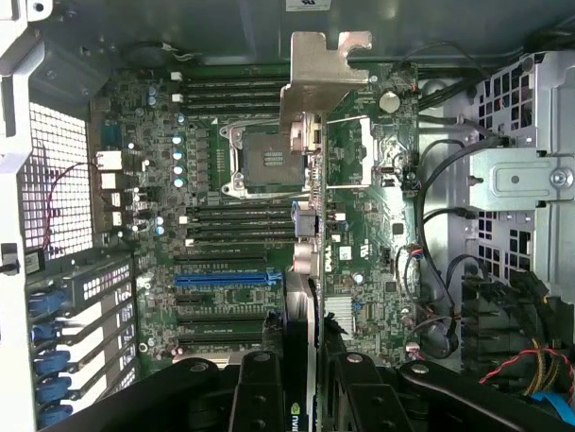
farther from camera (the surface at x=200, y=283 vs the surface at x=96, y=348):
the surface at x=200, y=283
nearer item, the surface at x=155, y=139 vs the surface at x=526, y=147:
the surface at x=526, y=147
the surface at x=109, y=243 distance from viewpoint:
34.6 centimeters
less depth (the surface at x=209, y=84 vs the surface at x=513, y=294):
the surface at x=513, y=294
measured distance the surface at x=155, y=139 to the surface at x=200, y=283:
14.7 centimeters
